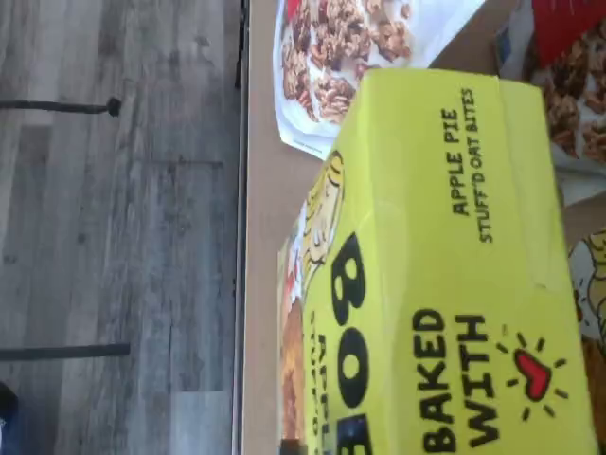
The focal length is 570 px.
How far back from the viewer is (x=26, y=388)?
903mm

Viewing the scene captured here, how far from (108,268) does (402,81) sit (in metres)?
0.93

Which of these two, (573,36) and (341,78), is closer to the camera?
(341,78)

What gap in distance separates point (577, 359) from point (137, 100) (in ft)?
3.61

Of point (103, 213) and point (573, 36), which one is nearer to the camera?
point (573, 36)

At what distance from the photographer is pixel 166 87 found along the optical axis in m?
1.13

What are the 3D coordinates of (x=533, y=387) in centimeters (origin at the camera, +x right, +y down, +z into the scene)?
(4.7, 3.1, 12.0)

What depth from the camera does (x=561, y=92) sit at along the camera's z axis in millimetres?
281

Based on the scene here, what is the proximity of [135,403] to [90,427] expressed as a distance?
2.91 inches

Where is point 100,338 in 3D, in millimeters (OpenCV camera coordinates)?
(-346, 166, 944)

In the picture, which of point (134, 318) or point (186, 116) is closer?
point (134, 318)

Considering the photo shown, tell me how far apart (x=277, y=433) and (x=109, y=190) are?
875 millimetres

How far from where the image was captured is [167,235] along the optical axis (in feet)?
3.35

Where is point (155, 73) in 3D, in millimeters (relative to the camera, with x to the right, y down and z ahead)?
(-308, -325, 1136)

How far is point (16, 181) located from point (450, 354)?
106.3cm

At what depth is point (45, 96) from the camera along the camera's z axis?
108.7 centimetres

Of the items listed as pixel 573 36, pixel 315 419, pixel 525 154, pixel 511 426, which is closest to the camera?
pixel 511 426

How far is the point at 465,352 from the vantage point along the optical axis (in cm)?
12.1

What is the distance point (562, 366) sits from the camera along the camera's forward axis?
0.12m

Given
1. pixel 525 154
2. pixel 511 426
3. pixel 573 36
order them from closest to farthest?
pixel 511 426
pixel 525 154
pixel 573 36

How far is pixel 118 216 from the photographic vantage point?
1022mm

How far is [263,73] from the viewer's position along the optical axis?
319mm

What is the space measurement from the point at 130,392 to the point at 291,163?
2.416 ft
